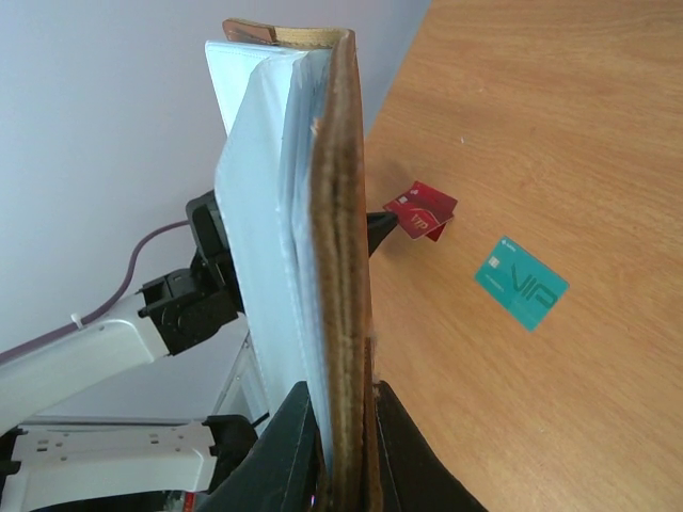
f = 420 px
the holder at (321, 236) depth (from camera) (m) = 0.059
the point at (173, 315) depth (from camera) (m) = 0.403
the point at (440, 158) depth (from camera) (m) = 0.515
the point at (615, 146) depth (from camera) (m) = 0.346
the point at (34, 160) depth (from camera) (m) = 0.558
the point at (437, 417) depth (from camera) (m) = 0.428
